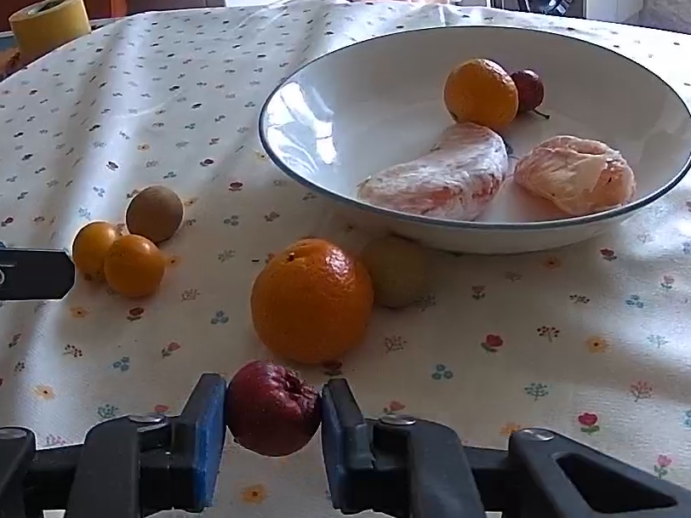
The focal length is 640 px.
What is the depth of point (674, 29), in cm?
225.1
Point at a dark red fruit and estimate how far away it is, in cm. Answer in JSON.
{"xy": [526, 82], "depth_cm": 31.2}
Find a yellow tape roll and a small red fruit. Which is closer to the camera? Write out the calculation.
Yellow tape roll: at (58, 19), depth ≈ 57.2 cm
Small red fruit: at (271, 404), depth ≈ 12.2 cm
Compare the depths: 12.2 < 57.2
Closer: small red fruit
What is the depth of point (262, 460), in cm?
18.8
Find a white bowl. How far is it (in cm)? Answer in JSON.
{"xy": [361, 108], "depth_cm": 34.0}
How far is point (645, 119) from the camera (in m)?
0.27
